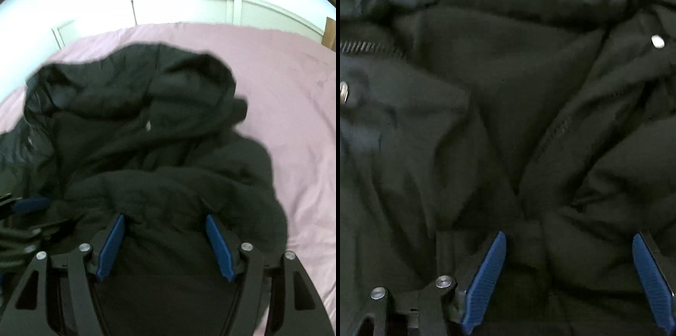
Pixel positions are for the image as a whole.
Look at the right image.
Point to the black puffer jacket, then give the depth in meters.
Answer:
(494, 94), 0.126 meters

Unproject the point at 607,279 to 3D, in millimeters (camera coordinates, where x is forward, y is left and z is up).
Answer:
(89, -40, -48)

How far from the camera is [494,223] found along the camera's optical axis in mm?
114

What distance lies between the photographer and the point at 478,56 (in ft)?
0.434

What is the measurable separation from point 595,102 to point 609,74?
2.3cm

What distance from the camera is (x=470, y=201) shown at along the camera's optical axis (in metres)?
0.109

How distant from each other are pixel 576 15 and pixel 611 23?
0.097ft

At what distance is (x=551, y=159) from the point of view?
0.119 metres

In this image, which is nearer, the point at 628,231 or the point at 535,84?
the point at 628,231

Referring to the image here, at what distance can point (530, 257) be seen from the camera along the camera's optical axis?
0.102m

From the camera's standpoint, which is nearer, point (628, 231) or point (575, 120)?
point (628, 231)

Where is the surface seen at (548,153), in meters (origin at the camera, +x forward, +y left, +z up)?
(0.120, -0.020, 0.007)

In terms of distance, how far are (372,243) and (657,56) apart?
0.666 ft

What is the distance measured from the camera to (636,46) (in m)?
0.134

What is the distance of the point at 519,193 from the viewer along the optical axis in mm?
120

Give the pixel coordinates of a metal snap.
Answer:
(342, 91)

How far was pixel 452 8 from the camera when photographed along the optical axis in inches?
5.43

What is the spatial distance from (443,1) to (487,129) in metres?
0.108

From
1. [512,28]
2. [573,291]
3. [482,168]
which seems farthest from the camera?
[512,28]
